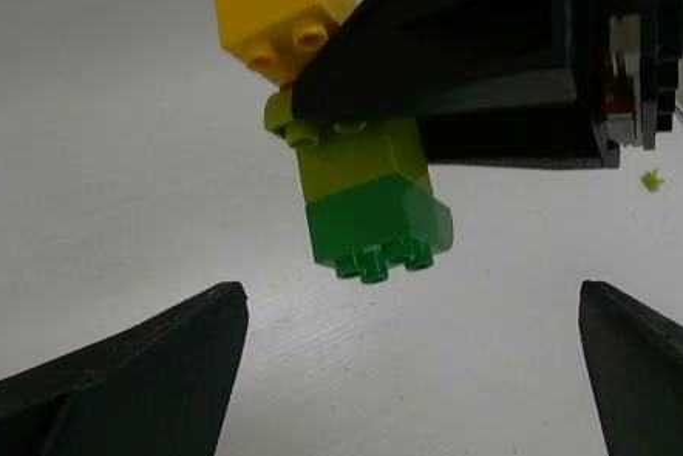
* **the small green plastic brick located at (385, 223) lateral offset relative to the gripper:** left by 7 mm
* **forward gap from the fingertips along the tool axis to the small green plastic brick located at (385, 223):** 28 mm
